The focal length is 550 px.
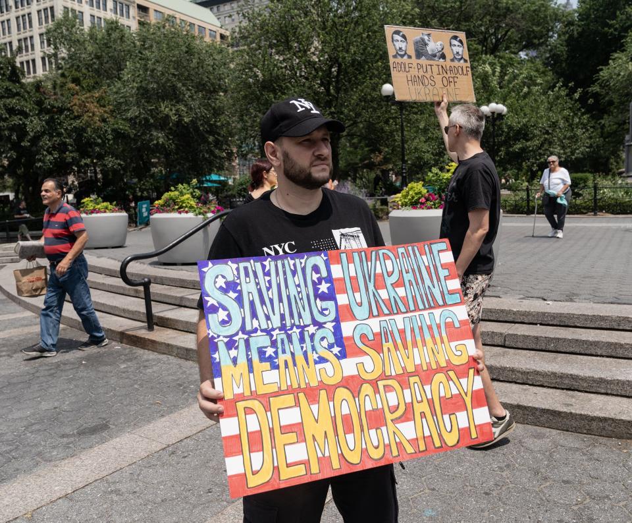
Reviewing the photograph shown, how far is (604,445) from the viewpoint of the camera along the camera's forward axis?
3543 millimetres

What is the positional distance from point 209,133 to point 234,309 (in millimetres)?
29863

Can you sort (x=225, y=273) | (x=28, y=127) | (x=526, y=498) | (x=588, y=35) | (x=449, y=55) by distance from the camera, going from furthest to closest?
1. (x=588, y=35)
2. (x=28, y=127)
3. (x=449, y=55)
4. (x=526, y=498)
5. (x=225, y=273)

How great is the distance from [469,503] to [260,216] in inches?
80.5

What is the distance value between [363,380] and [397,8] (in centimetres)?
2591

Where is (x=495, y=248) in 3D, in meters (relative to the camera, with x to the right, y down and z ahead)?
(2.38, -0.17, 7.34)

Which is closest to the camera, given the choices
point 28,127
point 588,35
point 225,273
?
point 225,273

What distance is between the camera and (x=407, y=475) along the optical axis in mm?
3357

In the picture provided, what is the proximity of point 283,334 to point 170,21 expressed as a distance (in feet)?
111

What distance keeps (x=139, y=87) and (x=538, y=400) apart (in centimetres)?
2777

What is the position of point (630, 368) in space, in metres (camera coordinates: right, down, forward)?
(2.36, 0.80, 4.14)

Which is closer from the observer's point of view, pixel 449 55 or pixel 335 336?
pixel 335 336

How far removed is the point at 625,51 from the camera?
109ft

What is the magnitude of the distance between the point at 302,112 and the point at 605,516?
8.16 feet

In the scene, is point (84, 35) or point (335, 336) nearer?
point (335, 336)

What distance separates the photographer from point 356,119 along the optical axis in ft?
83.8

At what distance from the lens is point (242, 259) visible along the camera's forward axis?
69.1 inches

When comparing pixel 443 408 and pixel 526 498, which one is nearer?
pixel 443 408

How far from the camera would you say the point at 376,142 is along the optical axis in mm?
27109

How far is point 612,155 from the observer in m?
36.8

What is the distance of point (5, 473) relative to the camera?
3.55 m

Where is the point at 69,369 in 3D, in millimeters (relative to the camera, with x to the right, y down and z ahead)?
(-2604, 1137, 5832)

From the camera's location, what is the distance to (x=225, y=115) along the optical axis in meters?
29.7
